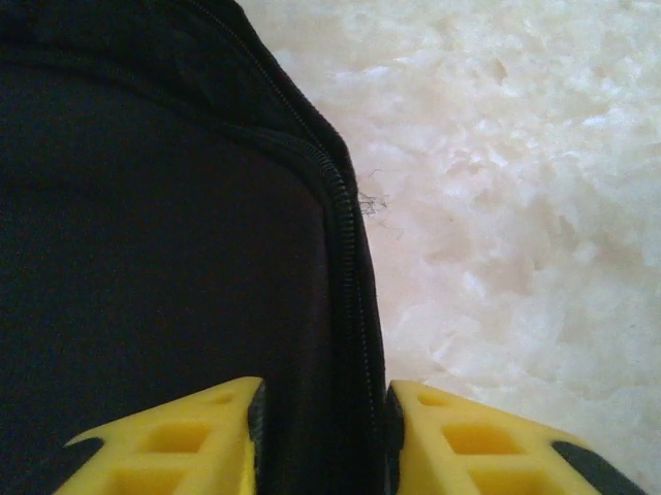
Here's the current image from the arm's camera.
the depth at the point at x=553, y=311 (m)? 0.236 m or so.
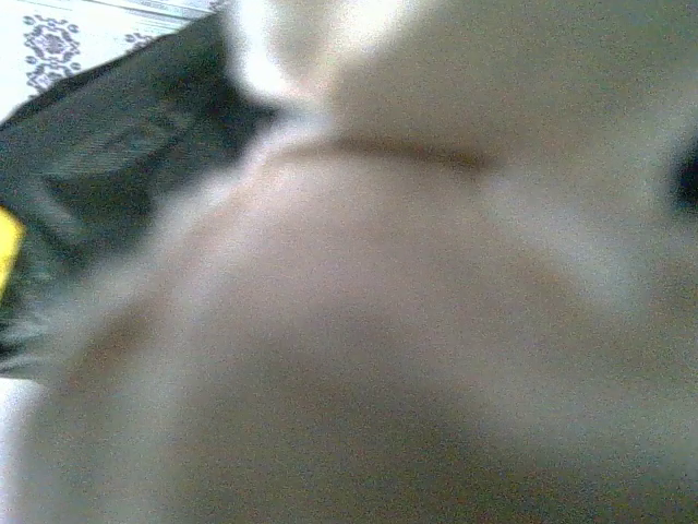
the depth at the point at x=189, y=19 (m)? 0.731 m or so.
